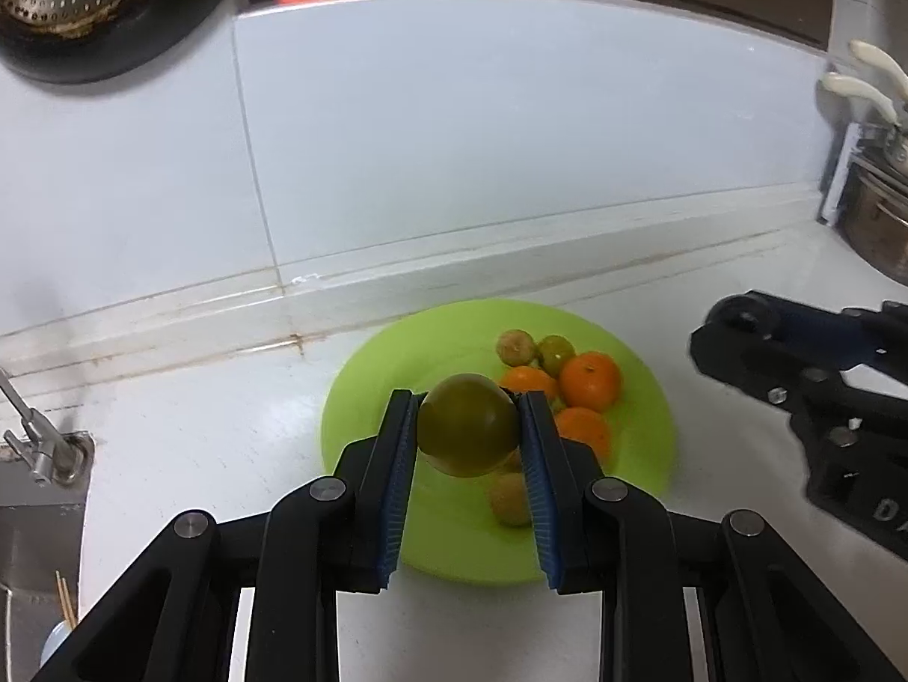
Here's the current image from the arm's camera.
On the screen, which way vertically is the green plate at [454, 537] from the green fruit at [466, 415]? Up or down?
a) up
b) down
b) down
Measured from the camera, is the green plate at [454, 537] closer or farther than the green fruit at [466, 415]?
a) closer
b) farther
b) farther
Is the green fruit at [466, 415] narrow enough to grasp if the fingers open to 0.5 inches?
a) No
b) Yes
a) No
